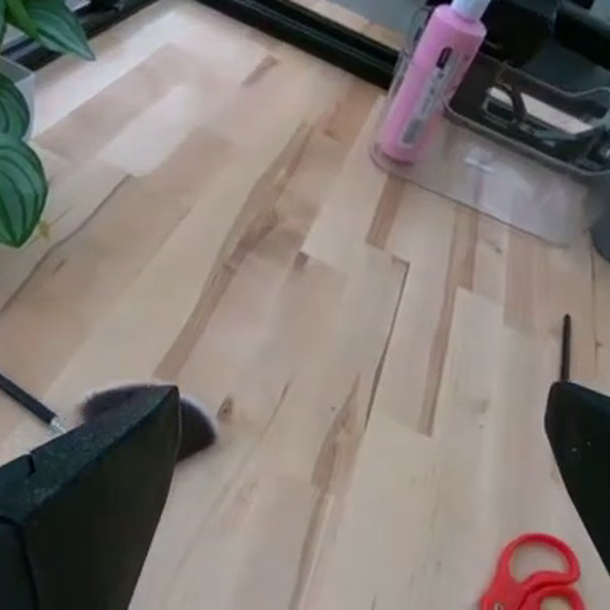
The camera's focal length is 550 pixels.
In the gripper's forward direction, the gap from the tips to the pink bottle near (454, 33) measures 41.2cm.
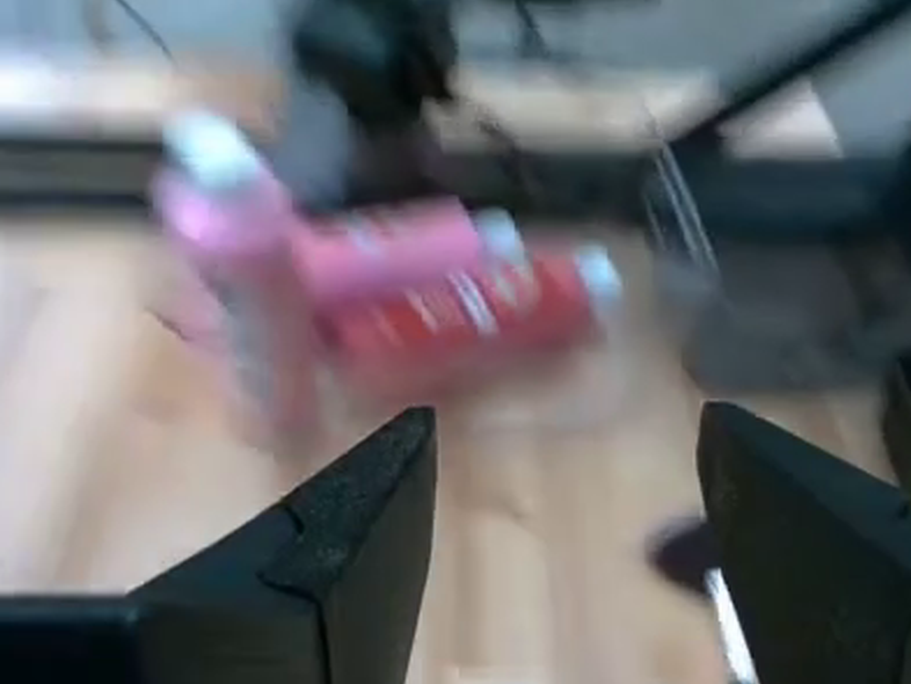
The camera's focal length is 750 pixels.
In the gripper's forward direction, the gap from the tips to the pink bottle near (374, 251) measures 26.6cm.
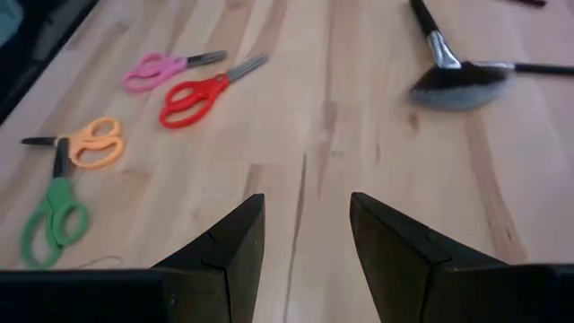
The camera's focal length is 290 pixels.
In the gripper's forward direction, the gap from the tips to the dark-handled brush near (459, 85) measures 12.8cm.
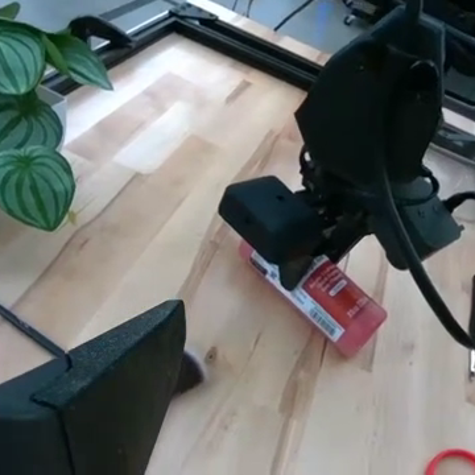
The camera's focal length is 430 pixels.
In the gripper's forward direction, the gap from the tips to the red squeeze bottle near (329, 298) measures 20.8cm.
